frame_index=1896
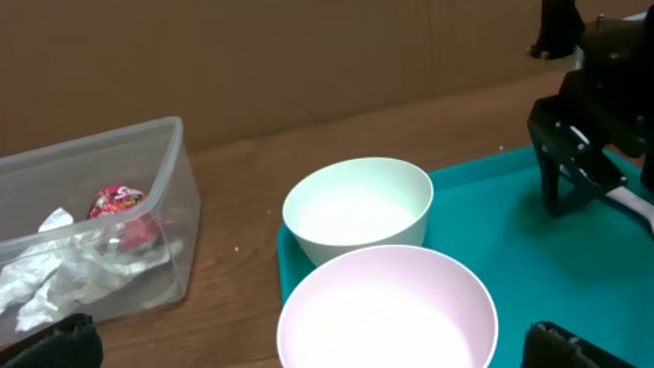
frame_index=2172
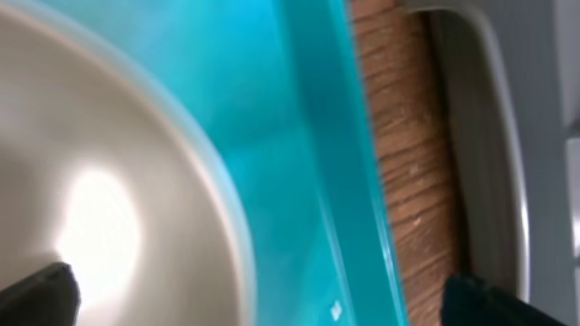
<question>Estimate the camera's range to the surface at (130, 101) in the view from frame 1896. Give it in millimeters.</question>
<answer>587 mm.</answer>
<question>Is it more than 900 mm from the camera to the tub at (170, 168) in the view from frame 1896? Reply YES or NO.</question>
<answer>NO.</answer>
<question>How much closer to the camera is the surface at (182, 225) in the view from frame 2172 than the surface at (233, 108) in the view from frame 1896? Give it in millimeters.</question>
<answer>480 mm.</answer>
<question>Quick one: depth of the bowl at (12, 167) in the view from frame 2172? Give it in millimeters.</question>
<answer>96 mm.</answer>
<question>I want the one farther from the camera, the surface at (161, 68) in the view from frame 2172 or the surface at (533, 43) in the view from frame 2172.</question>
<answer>The surface at (533, 43) in the view from frame 2172.</answer>
